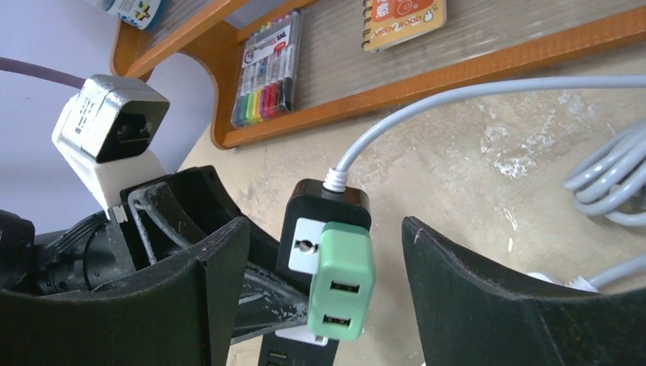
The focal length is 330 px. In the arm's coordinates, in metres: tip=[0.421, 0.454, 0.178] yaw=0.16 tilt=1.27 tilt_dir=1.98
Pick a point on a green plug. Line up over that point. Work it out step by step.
Green plug: pixel (343, 278)
Spot straight below the gripper: (367, 231)
Offset right in the image ≈ -0.003 m
Offset up in the image ≈ -0.025 m
Image right, in the arm's axes = (cos(yaw), sin(yaw)) = (cos(0.16), sin(0.16)) = (0.987, 0.159)
Image up, in the arm's axes = (-sin(yaw), cos(yaw)) = (-0.159, 0.987)
Move = offset right × image right + offset up × image up = -0.003 × (0.987, 0.159) + (-0.025) × (-0.159, 0.987) = (0.001, -0.025) m
New position = tip + move = (0.421, 0.454) + (0.001, -0.025) = (0.422, 0.429) m
Distance to move = √(0.001² + (-0.025)²) = 0.025 m
Lined up already (within 0.02 m)? 0.025 ≥ 0.02, so no
